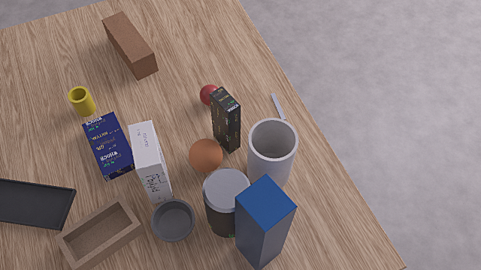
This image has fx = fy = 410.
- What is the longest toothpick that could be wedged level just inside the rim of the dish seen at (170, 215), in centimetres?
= 6.0
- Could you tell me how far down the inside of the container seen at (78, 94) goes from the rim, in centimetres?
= 4.4
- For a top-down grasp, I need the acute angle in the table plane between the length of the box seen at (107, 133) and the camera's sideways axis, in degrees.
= 61
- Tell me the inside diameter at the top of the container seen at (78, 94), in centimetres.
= 2.7
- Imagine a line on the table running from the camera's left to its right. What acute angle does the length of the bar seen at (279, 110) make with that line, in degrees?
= 73
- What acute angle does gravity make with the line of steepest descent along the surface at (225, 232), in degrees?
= 0
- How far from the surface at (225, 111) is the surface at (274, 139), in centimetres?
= 10.7
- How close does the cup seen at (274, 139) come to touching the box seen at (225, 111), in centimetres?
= 3.0
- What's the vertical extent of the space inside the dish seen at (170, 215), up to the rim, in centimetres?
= 2.1
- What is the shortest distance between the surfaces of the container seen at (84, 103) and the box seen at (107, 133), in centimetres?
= 2.6
